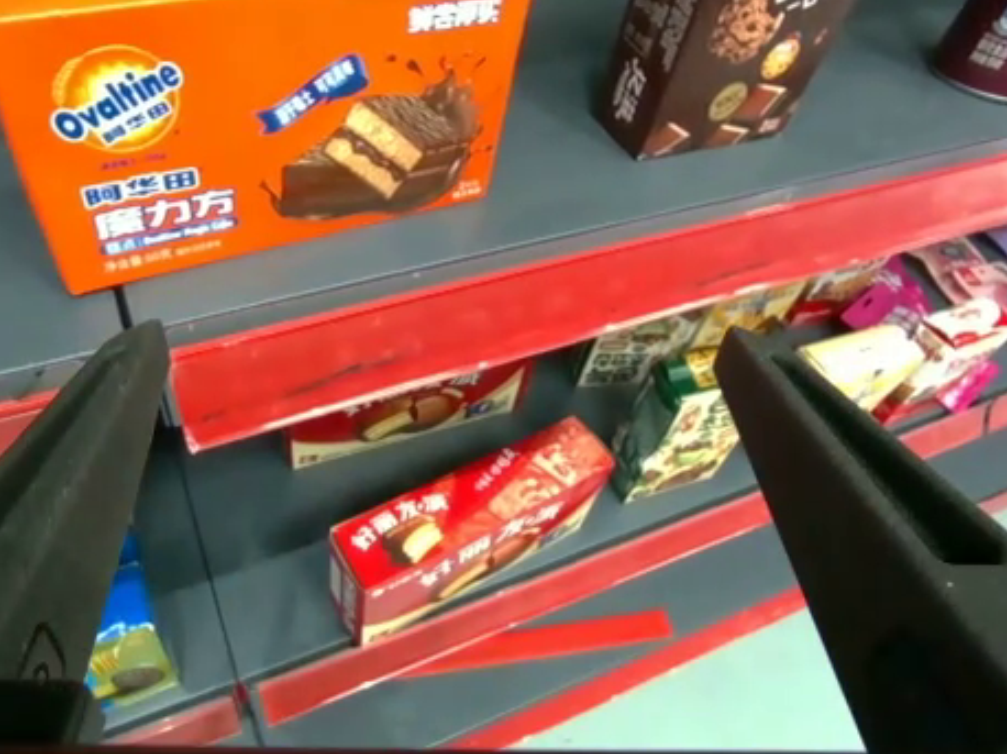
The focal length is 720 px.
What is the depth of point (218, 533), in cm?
61.7
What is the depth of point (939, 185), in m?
0.356
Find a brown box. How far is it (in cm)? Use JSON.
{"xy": [724, 31], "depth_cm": 29.2}
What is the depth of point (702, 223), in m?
0.314
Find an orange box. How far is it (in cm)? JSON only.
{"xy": [247, 113], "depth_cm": 23.1}
